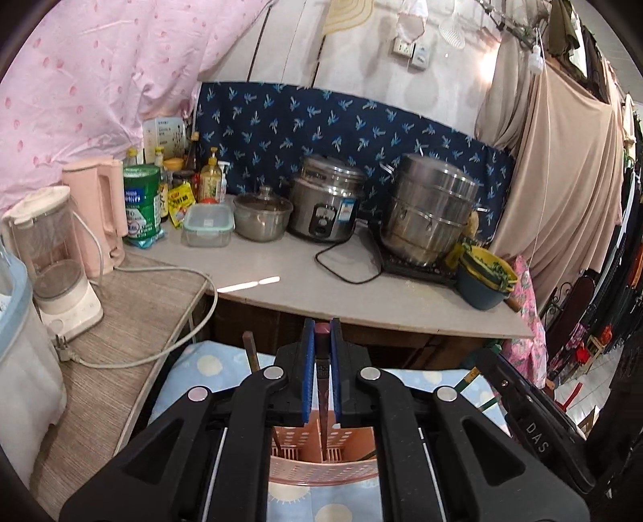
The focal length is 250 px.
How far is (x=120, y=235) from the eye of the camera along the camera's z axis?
14.38 inches

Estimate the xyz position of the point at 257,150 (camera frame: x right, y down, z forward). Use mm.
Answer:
(-271, -459, 935)

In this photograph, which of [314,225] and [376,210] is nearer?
[314,225]

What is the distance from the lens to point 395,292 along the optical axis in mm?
669

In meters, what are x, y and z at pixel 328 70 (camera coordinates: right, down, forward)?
(0.027, -0.812, 0.825)

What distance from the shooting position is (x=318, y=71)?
828 millimetres

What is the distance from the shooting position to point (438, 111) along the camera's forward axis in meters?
0.899

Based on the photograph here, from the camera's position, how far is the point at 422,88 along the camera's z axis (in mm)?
851

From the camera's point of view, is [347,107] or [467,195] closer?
[467,195]

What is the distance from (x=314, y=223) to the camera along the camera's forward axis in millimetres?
756

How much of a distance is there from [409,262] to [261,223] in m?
0.468

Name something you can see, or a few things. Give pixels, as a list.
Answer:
- dark red chopstick (322,405)
- pink perforated utensil holder (322,474)

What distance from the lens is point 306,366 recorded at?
85mm

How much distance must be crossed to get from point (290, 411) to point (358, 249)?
0.798 metres

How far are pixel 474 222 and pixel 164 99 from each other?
122.5 cm

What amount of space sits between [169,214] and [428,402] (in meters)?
0.887

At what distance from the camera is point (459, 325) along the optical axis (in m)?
0.597

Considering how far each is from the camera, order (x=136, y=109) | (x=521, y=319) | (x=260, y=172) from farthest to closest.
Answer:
(x=260, y=172) → (x=521, y=319) → (x=136, y=109)
